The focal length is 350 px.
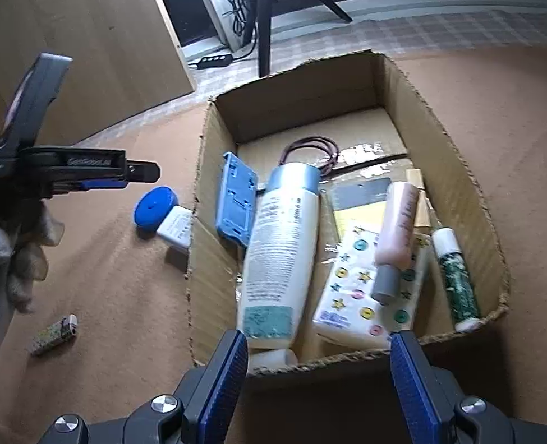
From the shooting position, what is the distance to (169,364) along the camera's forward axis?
0.241 meters

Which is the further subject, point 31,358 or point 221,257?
point 31,358

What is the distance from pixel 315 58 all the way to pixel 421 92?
174mm

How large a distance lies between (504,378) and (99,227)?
41.5cm

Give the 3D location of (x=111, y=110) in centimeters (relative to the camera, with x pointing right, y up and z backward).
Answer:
(-27.4, 18.8, -51.5)

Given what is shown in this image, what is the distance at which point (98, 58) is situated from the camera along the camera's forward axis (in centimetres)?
45.0

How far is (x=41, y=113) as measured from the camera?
7.80 inches

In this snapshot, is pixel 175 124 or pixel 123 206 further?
pixel 175 124

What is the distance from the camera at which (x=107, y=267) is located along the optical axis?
32.8cm

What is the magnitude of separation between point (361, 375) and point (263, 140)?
0.241 metres

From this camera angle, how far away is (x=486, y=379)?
0.528 ft

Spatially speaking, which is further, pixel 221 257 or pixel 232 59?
pixel 232 59

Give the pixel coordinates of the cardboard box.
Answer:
(198, 218)

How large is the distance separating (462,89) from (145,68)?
431 millimetres

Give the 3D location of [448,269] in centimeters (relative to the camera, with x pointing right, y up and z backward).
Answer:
(10.5, -2.8, -18.9)

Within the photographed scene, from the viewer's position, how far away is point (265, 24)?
0.412 metres

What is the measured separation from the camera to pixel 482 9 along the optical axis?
1.385 ft

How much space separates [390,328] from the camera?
169 mm
